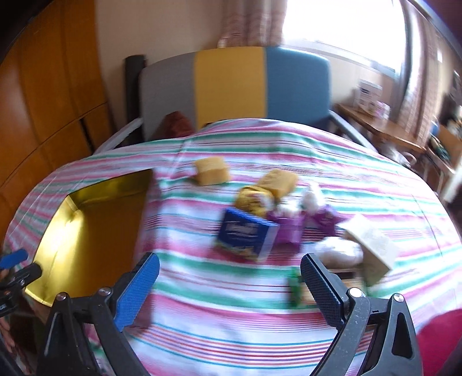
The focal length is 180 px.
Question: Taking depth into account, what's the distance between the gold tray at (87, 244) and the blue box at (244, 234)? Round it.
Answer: Roughly 0.31 metres.

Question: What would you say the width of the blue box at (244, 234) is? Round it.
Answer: Roughly 0.08 metres.

